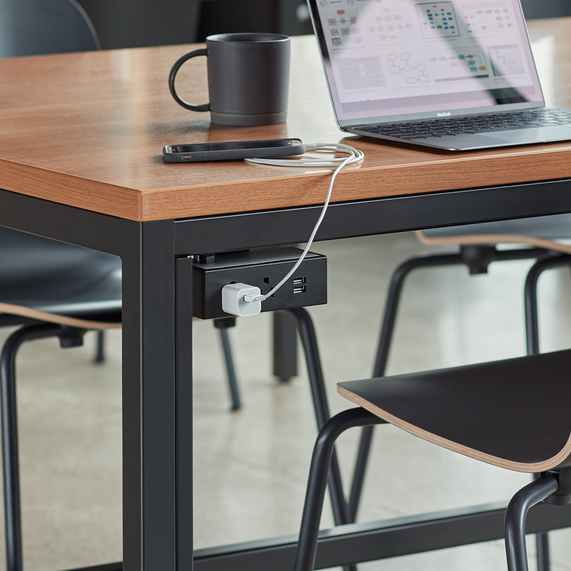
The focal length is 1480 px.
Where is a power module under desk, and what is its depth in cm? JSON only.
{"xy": [259, 277], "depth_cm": 127.8}
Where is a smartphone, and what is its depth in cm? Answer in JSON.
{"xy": [233, 150], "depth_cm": 130.5}
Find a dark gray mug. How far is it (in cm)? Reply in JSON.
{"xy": [242, 78], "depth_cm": 150.4}
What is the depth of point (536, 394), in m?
1.50
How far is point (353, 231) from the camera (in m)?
1.30
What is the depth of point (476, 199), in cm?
133.7
